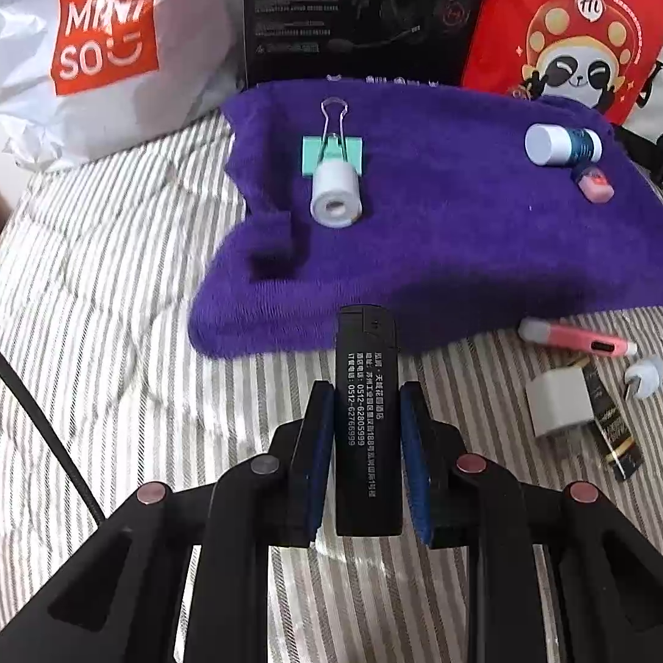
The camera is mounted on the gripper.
If you index the photo as a matrix with rows counted from the top, does the black lighter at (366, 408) sit in an earlier row than the white roll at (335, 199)?
no

Suppose a cable pulls the white roll and the black lighter toward the lens at the same speed. Does the white roll arrive first?
no

Is the sign of range_to(the black lighter) minus range_to(the white roll) positive or negative?
negative

